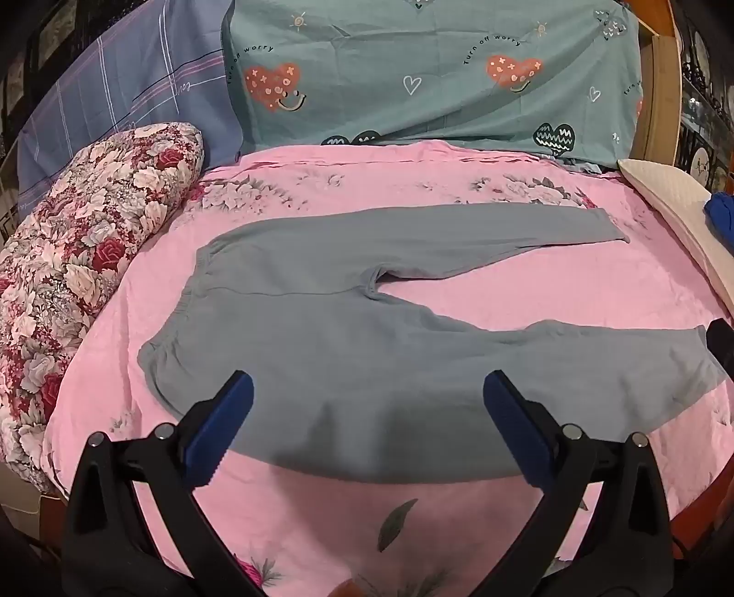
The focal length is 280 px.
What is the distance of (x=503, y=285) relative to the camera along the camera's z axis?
28.7cm

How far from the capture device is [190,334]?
251 millimetres

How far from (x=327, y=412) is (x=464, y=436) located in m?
0.100

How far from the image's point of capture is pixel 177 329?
0.254 metres

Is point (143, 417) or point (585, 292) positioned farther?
point (585, 292)

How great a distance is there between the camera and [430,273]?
0.298m

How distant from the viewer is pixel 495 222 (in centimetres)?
37.3

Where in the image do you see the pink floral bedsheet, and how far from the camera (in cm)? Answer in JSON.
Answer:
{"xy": [527, 299], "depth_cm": 26.9}

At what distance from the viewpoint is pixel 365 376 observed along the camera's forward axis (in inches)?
8.43

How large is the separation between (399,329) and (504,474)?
151mm

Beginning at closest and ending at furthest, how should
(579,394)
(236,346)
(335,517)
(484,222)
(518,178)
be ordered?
(335,517), (579,394), (236,346), (484,222), (518,178)

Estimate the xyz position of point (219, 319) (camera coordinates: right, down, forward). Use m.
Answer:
(-0.154, 0.029, 0.264)

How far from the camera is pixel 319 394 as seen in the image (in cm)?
20.3

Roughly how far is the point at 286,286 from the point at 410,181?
0.322 meters

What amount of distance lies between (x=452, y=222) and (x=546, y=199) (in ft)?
0.814

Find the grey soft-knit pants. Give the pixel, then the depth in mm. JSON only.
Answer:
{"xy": [320, 331], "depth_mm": 250}

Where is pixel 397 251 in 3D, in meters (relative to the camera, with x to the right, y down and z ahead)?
(0.036, -0.048, 0.335)

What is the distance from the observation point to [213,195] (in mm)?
522

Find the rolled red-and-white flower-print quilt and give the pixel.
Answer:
(82, 256)
